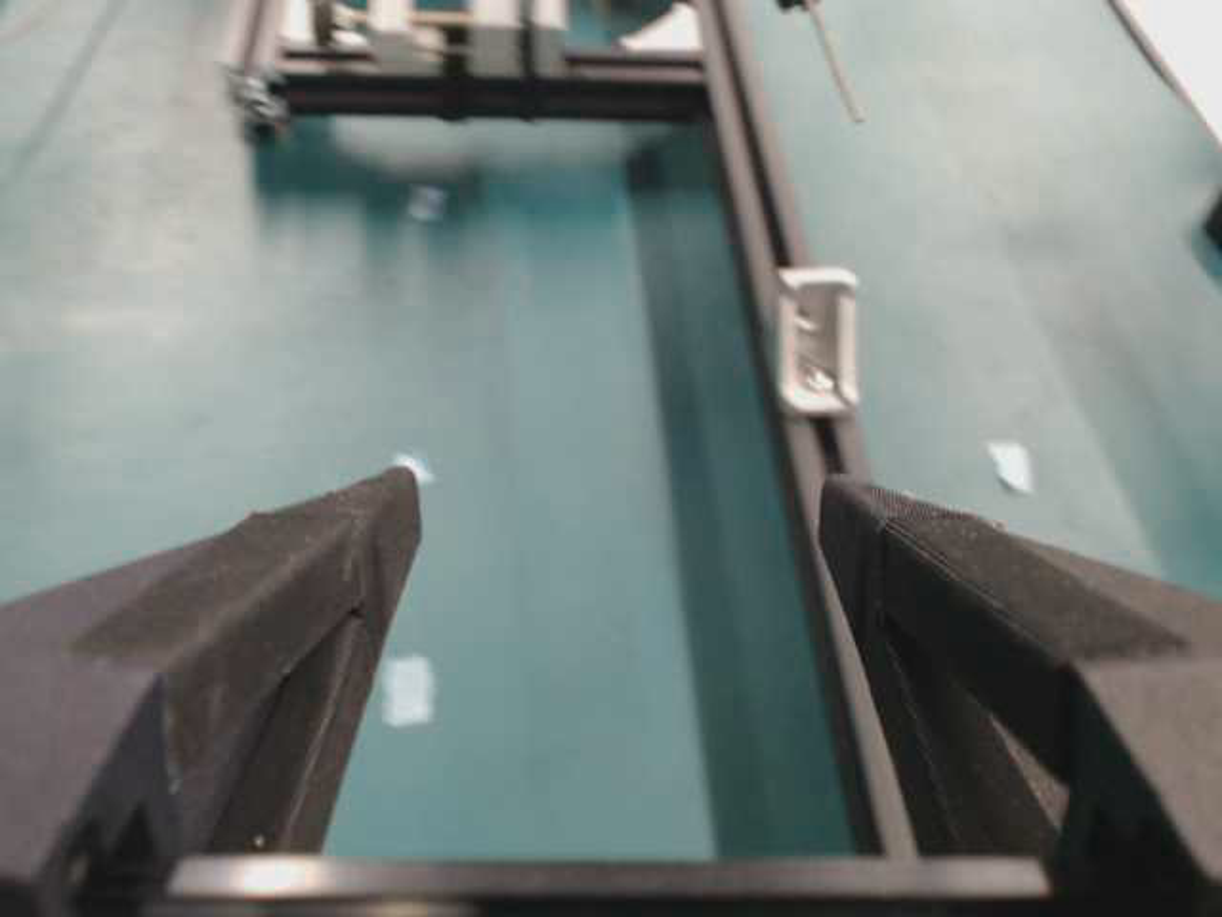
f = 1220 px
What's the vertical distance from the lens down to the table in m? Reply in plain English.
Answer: The camera is at 0.267 metres.
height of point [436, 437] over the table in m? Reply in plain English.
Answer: Its height is 0.000 metres.
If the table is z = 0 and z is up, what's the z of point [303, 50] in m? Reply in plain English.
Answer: It's 0.037 metres up.
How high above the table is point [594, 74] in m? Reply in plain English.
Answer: It's 0.032 metres up.
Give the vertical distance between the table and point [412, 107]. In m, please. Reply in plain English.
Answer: Its height is 0.020 metres.
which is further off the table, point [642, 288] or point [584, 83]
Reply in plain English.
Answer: It's point [584, 83].
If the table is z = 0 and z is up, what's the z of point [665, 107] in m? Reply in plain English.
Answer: Its height is 0.020 metres.
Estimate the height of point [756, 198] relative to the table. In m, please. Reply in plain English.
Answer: Its height is 0.028 metres.
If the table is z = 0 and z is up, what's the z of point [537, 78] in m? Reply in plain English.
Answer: It's 0.033 metres up.
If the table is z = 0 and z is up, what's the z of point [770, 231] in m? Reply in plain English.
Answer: Its height is 0.029 metres.
